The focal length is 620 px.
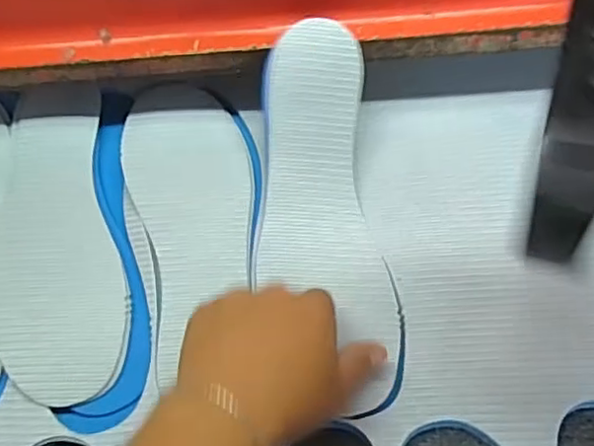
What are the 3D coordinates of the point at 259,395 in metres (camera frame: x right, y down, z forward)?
(-0.019, 0.084, 0.303)

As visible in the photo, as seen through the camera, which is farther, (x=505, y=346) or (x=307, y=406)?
(x=505, y=346)

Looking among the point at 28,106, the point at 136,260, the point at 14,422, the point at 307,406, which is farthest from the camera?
the point at 28,106

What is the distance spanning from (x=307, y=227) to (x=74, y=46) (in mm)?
214

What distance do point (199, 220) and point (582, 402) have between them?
28.7 cm

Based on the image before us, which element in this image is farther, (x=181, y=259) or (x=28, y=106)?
(x=28, y=106)

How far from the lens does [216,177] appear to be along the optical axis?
47.8cm

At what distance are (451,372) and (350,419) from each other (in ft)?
0.25

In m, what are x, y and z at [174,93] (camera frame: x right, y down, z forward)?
(-0.103, -0.109, 0.521)

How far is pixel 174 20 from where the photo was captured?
0.44 meters

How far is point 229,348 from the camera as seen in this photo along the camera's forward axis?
0.32 metres

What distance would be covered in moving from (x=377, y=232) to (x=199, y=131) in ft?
0.54

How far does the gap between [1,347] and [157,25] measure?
248mm

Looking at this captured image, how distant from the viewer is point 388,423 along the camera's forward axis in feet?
1.27

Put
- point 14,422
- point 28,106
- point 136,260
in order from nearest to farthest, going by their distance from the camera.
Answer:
point 14,422
point 136,260
point 28,106

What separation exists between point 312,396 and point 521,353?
164 mm

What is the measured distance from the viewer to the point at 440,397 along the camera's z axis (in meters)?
0.40

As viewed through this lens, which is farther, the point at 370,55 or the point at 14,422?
the point at 370,55

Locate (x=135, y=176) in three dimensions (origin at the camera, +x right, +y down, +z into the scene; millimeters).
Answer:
(-124, -36, 476)

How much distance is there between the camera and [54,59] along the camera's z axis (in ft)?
1.47

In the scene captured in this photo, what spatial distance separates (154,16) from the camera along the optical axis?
1.444ft

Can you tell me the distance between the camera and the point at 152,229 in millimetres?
456

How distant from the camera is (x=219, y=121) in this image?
504 millimetres
